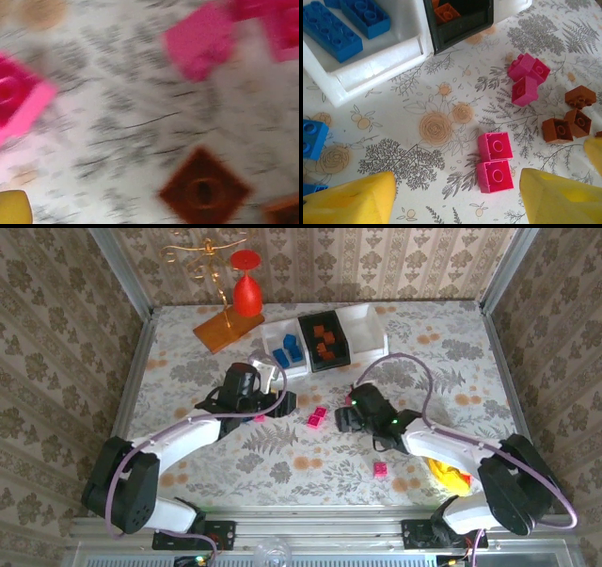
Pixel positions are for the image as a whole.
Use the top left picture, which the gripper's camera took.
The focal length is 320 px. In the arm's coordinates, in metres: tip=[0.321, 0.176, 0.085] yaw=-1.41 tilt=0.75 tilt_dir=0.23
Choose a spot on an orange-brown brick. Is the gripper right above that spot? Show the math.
Orange-brown brick: pixel (205, 192)
Going straight down, the gripper lands at: (179, 197)
Gap right in the picture ≈ 0.012 m
Gap up in the picture ≈ 0.002 m
Picture right, in the arm's axes = (cos(yaw), sin(yaw)) = (cos(-1.41), sin(-1.41)) = (0.160, -0.987)
Picture up, in the arm's axes = (-sin(yaw), cos(yaw)) = (0.987, 0.160)
Move = gap right × picture right + gap up × picture up = 0.012 × (0.160, -0.987) + 0.002 × (0.987, 0.160) = (0.004, -0.012) m
New position = tip + move = (0.321, 0.176) + (0.004, -0.012) = (0.325, 0.164) m
Distance to move = √(0.004² + (-0.012)²) = 0.013 m
Lined up (within 0.02 m)? 0.013 < 0.02, so yes
